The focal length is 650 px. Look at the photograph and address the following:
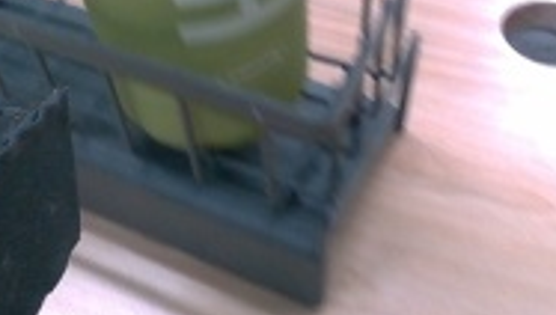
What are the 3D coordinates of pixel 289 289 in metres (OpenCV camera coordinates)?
(0.004, 0.046, 0.237)

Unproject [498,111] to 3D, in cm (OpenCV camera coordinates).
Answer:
(10.0, -2.1, 29.1)

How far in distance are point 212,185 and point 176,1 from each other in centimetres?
7.3

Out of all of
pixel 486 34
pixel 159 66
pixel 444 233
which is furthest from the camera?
pixel 486 34

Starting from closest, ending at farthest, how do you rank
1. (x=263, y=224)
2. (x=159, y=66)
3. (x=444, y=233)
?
(x=159, y=66) → (x=263, y=224) → (x=444, y=233)

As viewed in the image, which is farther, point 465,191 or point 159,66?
point 465,191

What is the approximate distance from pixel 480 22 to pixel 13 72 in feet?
0.740

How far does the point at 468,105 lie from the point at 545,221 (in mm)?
65

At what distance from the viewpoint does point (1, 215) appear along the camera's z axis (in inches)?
2.94

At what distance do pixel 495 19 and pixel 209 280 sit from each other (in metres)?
0.199

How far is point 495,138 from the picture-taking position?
282mm

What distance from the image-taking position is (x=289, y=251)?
0.214 meters

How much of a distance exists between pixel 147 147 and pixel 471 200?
13.0cm

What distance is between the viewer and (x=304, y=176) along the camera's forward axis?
221 millimetres

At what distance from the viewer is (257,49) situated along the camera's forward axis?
0.192 m

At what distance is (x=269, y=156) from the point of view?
0.628 feet

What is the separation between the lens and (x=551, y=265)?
244 millimetres

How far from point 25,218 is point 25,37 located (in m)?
0.131

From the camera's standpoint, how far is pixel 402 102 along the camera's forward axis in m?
0.271

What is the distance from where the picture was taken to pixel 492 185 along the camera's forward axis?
267 millimetres

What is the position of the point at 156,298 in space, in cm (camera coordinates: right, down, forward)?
(-4.4, 5.1, 24.6)

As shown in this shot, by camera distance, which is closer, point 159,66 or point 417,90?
point 159,66

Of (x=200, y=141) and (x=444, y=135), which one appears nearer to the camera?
(x=200, y=141)
